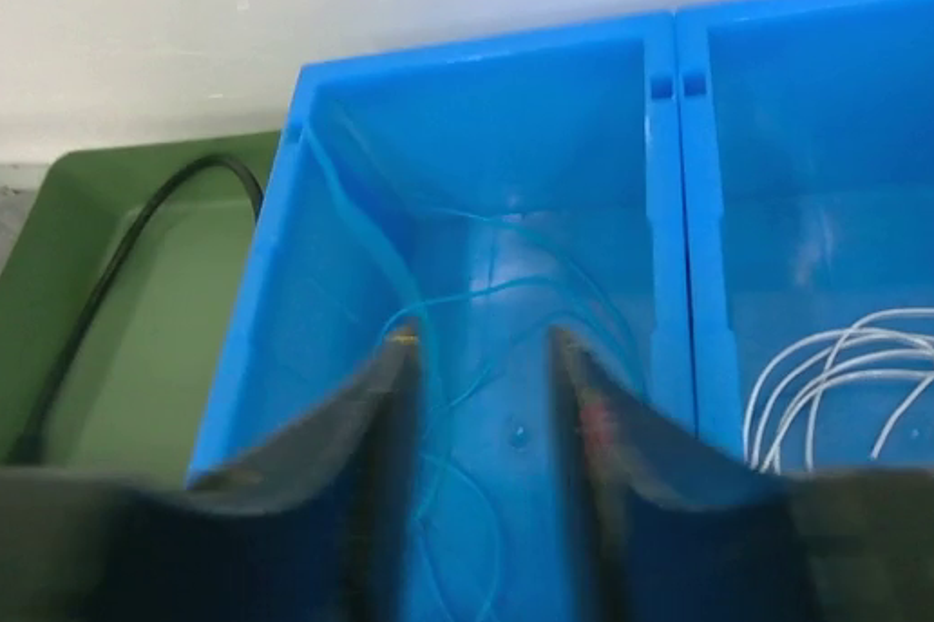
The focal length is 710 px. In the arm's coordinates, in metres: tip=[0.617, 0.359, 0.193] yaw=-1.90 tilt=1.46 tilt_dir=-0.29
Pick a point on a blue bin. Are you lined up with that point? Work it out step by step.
Blue bin: pixel (480, 46)
Spot straight below the gripper: (600, 517)
Offset right in the image ≈ -0.015 m
Offset up in the image ≈ 0.149 m
Image right, in the arm's axes = (cos(yaw), sin(yaw)) = (cos(-1.90), sin(-1.90)) = (-0.323, -0.946)
Image up, in the arm's axes = (-sin(yaw), cos(yaw)) = (0.946, -0.323)
Move = offset right * image right + offset up * image up = -0.015 * (-0.323, -0.946) + 0.149 * (0.946, -0.323) = (0.146, -0.034) m
Target = tip + move = (0.617, 0.359) + (0.146, -0.034) = (0.763, 0.325) m
Length of the move = sqrt(0.146^2 + (-0.034)^2) = 0.150 m
Lined up (within 0.02 m)? 0.150 >= 0.02, so no
